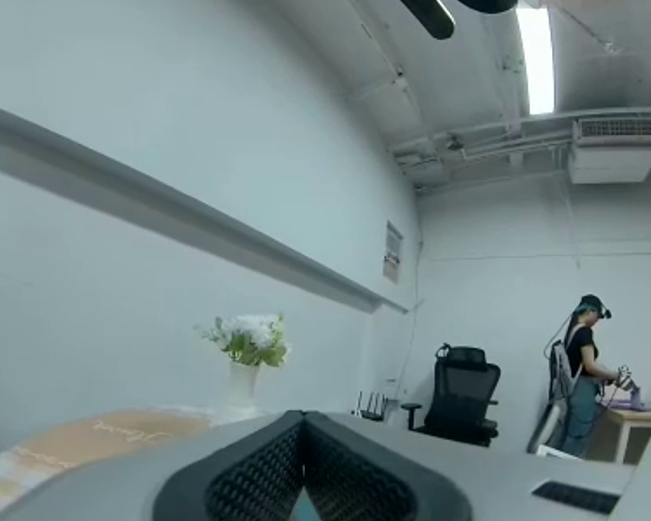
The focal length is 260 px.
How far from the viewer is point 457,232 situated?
284.3cm

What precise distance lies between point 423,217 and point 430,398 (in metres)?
2.085

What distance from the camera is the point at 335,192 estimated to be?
177.9 cm

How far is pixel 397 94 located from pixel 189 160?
1930 mm

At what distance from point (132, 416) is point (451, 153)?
299.6 centimetres

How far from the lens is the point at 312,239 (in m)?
1.553

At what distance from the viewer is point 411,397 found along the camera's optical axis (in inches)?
100.48

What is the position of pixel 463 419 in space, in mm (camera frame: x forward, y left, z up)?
(1602, -1025, -1130)

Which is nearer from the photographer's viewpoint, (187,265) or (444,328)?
(187,265)

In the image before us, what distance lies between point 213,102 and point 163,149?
36.8cm

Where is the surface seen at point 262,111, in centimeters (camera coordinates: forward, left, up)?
(128.8, 32.4, 80.9)

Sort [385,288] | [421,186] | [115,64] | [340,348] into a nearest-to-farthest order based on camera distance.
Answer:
[115,64] < [340,348] < [385,288] < [421,186]

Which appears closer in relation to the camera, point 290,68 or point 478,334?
point 290,68

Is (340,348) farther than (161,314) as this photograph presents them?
Yes

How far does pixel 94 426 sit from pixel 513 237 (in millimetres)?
3291

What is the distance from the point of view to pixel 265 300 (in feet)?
4.714

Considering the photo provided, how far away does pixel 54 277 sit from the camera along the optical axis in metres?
0.640

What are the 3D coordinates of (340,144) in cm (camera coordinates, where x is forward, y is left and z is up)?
(187.5, -11.8, 86.3)

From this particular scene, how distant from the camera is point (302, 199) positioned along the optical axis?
4.928ft

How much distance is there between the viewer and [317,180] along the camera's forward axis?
1.634 meters

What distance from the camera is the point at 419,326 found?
9.107ft

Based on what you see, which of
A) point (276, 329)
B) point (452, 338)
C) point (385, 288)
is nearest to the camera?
point (276, 329)

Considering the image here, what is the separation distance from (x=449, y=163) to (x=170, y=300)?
10.304ft
